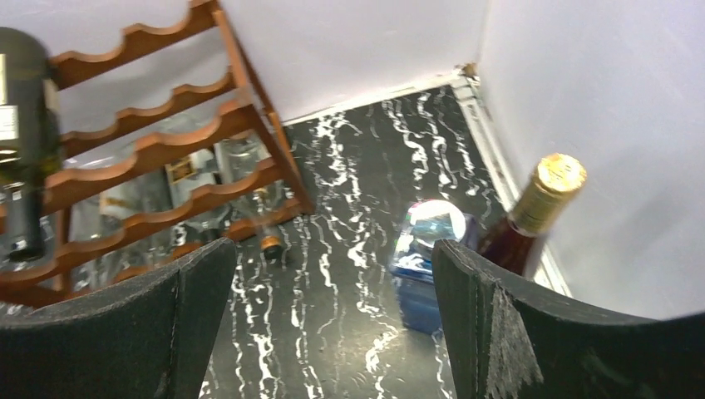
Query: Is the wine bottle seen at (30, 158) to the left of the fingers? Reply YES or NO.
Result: YES
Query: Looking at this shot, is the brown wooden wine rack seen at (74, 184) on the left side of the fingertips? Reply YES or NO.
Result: YES
